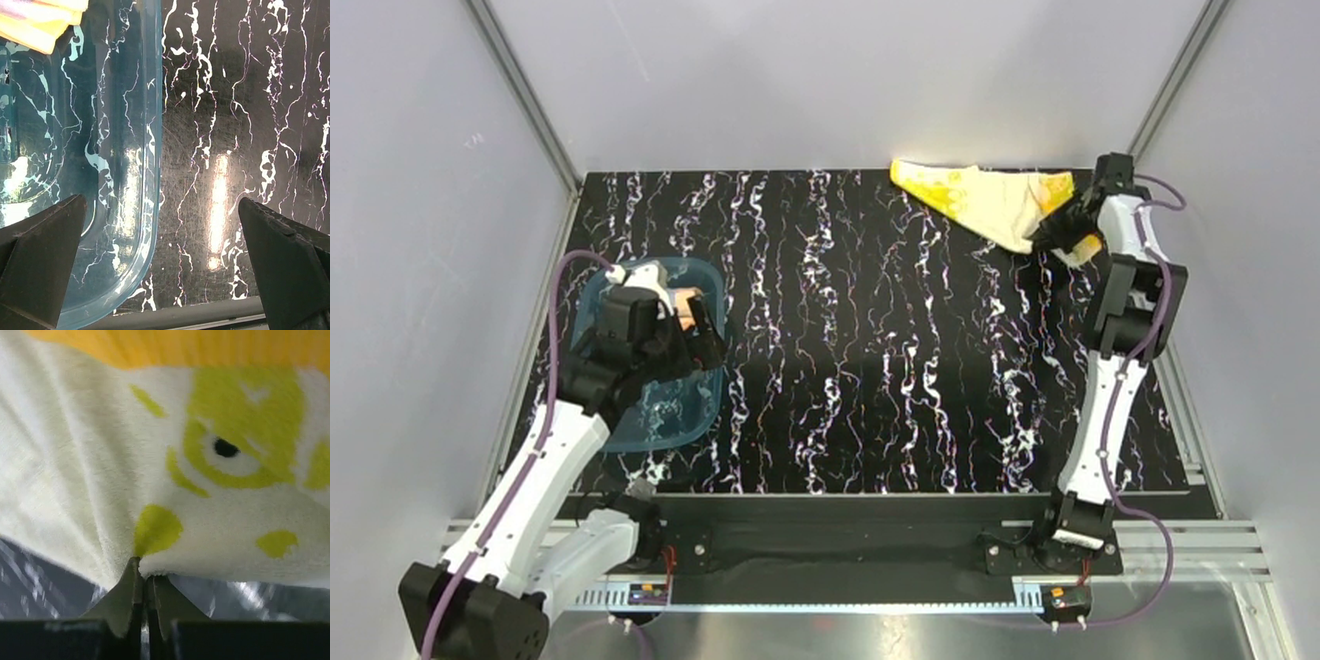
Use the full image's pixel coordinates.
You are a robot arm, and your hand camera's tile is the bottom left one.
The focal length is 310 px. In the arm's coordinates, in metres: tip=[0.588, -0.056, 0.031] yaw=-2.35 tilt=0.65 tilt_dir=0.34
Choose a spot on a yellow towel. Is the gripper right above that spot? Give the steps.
Yellow towel: pixel (153, 448)
Spot straight below the gripper: (149, 559)
Error right in the image ≈ 0.001 m
Error up in the image ≈ 0.056 m
Image right, in the arm's axes = (cos(yaw), sin(yaw)) = (cos(-2.35), sin(-2.35)) = (-0.703, -0.711)
Image up, in the arm's axes = (-sin(yaw), cos(yaw)) = (0.711, -0.703)
Move = error right × image right + error up × image up = 0.001 × (-0.703, -0.711) + 0.056 × (0.711, -0.703) = (0.039, -0.040) m
New position = tip + move = (0.588, -0.056) + (0.039, -0.040) = (0.627, -0.096) m
Distance to move = √(0.039² + (-0.040)²) = 0.056 m
Lined up (within 0.02 m)? 0.056 ≥ 0.02, so no
